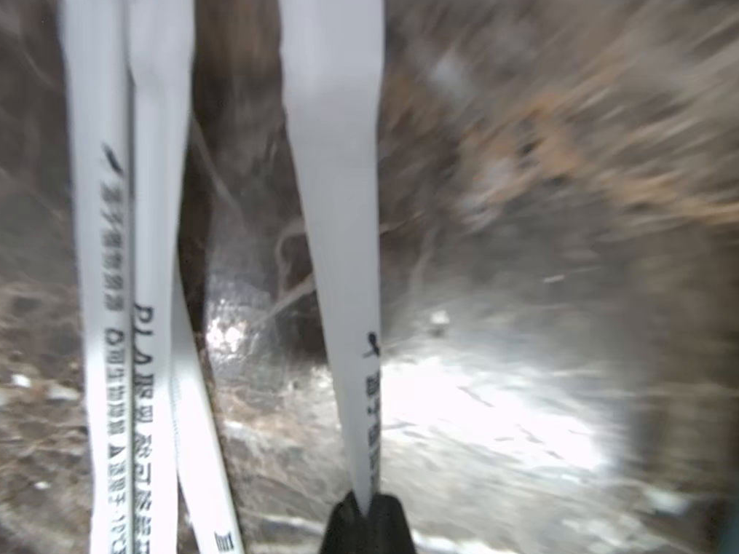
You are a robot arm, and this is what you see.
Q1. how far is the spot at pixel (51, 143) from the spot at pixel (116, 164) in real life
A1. 0.7 in.

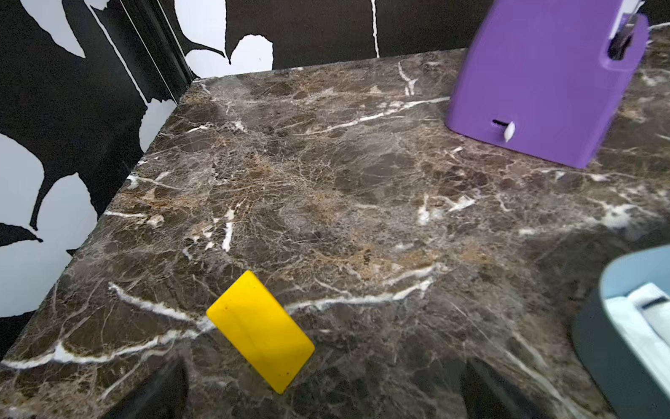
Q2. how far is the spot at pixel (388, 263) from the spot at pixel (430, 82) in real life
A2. 8.6 in.

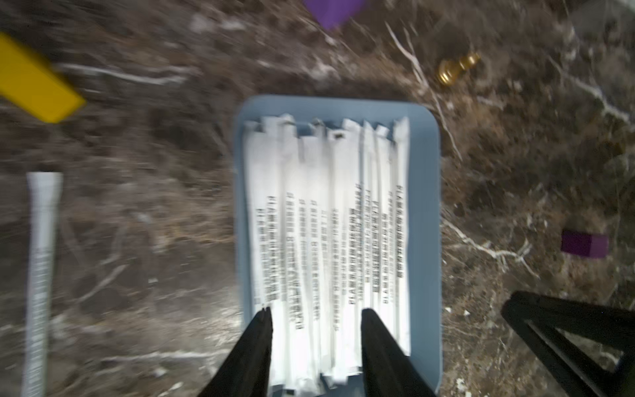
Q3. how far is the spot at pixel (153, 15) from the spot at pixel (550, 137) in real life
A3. 18.9 in.

